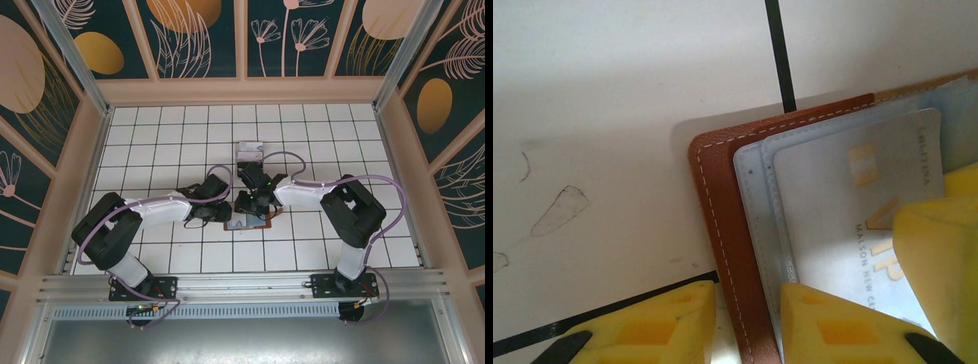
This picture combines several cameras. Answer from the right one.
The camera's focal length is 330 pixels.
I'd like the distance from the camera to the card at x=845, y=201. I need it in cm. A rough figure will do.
9
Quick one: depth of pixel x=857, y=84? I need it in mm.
98
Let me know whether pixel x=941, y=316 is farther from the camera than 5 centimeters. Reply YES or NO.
YES
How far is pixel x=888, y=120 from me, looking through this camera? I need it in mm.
94
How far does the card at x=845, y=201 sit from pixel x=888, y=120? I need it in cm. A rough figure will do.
3
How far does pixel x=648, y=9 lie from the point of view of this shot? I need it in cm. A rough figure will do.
8
